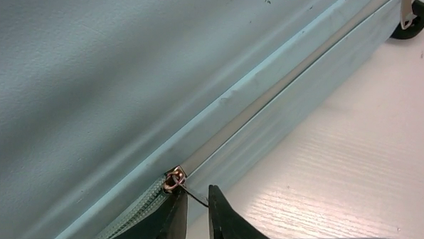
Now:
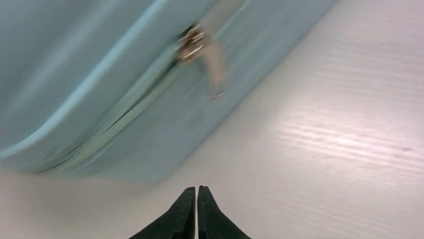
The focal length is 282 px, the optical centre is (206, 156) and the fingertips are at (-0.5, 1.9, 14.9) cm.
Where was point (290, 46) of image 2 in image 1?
[274, 145]
